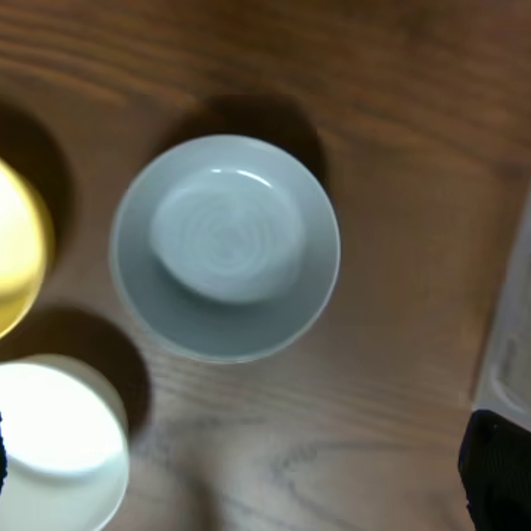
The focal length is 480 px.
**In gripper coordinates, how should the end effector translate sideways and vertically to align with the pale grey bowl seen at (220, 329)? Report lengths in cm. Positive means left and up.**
(0.3, -8.8)

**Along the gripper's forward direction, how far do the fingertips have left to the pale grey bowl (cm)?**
17.0

